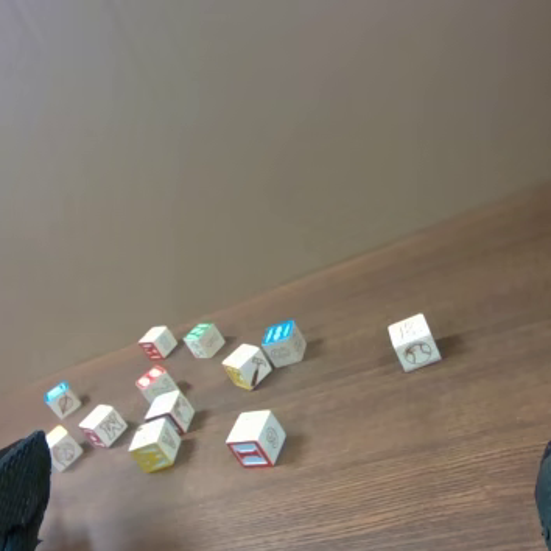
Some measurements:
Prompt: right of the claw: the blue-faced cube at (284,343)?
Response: nope

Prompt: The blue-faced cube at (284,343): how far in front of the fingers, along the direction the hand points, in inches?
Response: 13.2 in

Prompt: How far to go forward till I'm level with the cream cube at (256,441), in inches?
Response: 8.3 in

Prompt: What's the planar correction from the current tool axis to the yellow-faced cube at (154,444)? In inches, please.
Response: left 4.7 in, then down 9.1 in

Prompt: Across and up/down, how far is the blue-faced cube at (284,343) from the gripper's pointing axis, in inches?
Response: left 0.5 in, then down 7.1 in

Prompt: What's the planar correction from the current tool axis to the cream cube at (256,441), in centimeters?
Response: left 2.9 cm, then down 18.7 cm

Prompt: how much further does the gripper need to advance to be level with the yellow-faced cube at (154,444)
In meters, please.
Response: 0.255 m

